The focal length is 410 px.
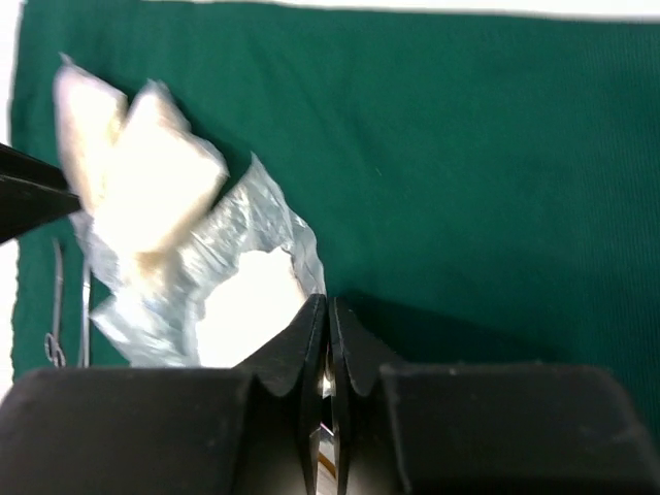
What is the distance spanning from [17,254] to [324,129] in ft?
1.530

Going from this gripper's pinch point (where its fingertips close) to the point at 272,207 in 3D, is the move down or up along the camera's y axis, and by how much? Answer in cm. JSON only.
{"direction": "up", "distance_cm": 3.5}

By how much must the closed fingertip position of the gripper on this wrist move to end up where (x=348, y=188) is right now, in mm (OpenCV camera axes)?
(10, -40, 3)

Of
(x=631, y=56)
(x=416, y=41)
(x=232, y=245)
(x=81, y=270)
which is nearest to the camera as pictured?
(x=631, y=56)

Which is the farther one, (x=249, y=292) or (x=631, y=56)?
(x=249, y=292)

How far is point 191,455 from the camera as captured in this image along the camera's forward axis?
30mm

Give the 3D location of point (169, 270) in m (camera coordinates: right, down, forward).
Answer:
(-0.081, 0.013, 0.207)

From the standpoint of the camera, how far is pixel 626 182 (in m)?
0.098

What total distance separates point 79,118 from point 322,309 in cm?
23.0

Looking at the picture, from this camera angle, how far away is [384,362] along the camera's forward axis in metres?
0.083

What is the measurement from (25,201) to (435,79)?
28.2cm

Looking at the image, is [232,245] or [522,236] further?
[232,245]

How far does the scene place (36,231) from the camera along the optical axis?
402 mm

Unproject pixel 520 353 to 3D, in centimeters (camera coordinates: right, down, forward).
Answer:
(5.5, 3.1, 11.6)

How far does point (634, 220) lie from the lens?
0.319ft

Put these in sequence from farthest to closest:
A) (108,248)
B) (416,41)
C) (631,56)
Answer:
(108,248)
(416,41)
(631,56)

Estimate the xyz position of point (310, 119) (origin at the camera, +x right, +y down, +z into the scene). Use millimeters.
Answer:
(-7, -51, 162)

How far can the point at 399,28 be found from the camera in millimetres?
134

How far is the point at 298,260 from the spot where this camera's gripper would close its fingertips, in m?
0.024

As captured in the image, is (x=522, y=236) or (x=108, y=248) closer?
(x=522, y=236)

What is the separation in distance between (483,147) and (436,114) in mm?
19

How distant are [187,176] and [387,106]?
100 mm

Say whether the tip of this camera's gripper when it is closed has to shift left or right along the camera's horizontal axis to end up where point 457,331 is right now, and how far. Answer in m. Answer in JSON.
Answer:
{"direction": "right", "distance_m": 0.044}

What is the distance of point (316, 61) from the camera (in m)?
0.158

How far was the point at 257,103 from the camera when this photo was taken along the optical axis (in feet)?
0.595

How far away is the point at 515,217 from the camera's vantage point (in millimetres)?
115

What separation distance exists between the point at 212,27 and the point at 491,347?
19.1cm
